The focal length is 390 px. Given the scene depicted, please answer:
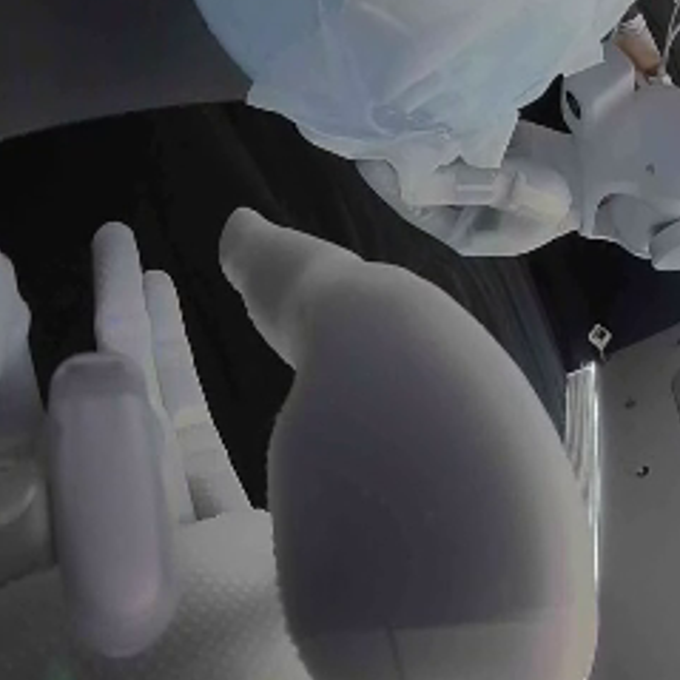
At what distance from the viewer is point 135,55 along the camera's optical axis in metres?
0.215

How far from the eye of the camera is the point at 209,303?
574 millimetres

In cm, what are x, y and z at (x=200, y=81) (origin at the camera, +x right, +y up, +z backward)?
(-11.6, 18.3, -29.0)

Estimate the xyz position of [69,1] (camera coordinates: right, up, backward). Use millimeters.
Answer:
(-142, 153, -144)

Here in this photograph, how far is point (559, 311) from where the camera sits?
267.8 cm

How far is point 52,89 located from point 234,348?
17.10 inches

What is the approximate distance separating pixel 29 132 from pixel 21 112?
22 millimetres

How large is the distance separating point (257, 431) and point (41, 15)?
1.709 ft

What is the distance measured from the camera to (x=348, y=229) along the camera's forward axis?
3.212 ft

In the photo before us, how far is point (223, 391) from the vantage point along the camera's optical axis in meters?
0.556

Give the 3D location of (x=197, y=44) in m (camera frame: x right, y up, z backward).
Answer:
(-0.104, 0.187, -0.250)

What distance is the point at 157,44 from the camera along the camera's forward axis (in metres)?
0.221

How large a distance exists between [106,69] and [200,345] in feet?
1.236

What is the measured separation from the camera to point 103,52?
19.2 centimetres

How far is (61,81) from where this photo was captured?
0.182m

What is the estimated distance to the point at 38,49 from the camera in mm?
151
